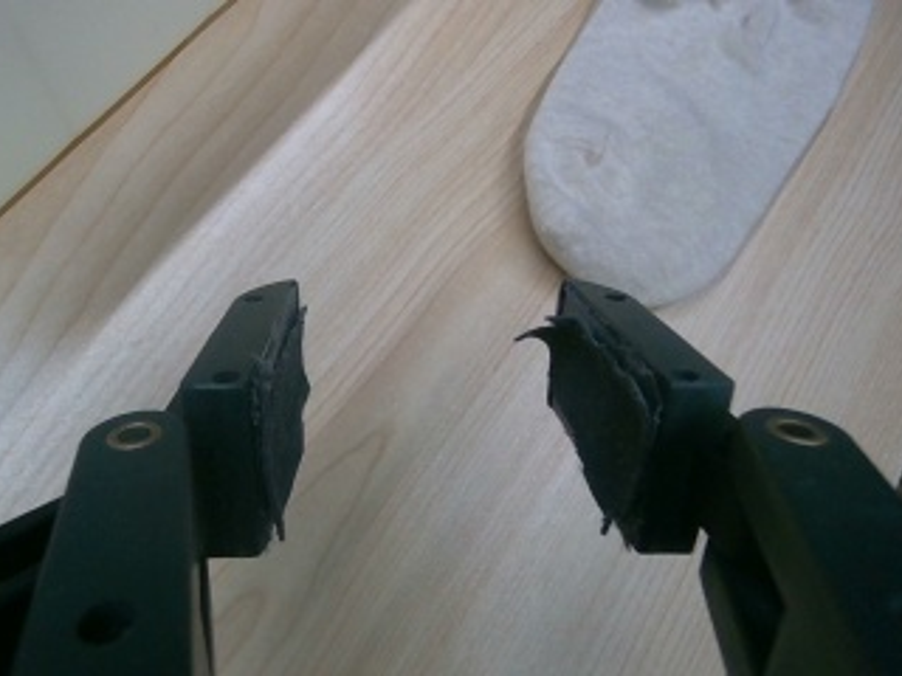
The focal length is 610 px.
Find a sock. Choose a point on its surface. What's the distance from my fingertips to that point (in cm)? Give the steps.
Where the fingertips would meet: at (438, 378), depth: about 11.4 cm
Sock: at (694, 88), depth: about 20.4 cm
Forward = object depth - fingertip depth = 20.4 - 11.4 = 9.0 cm
Right of the fingertips: about 9.4 cm
Down from the fingertips: about -9.1 cm
Distance = sqrt(forward^2 + right^2 + down^2) = sqrt(9.0^2 + 9.4^2 + (-9.1)^2) = 15.9 cm
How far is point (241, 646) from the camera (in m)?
0.141
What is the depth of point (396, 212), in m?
0.178
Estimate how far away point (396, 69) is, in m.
0.193
